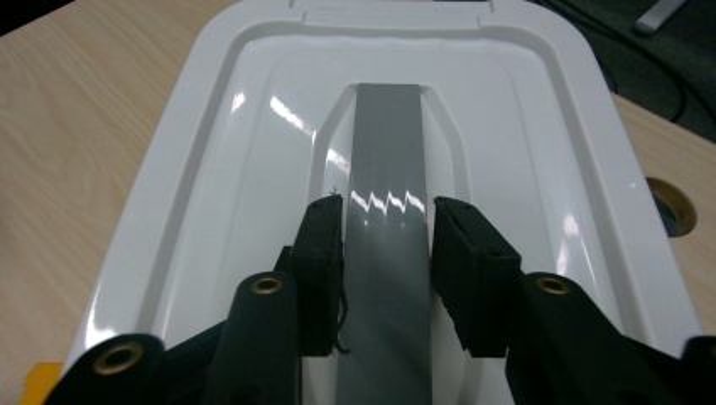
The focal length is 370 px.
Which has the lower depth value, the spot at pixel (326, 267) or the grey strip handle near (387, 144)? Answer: The spot at pixel (326, 267), by the look of it.
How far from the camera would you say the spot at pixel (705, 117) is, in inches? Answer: 43.5 inches, roughly.
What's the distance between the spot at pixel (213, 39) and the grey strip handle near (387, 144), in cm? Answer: About 9.6 centimeters.
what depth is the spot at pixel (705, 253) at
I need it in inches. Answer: 9.7 inches.
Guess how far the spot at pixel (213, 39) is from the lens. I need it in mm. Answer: I'd say 164 millimeters.
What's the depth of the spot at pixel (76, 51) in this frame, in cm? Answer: Its depth is about 34.7 centimeters.
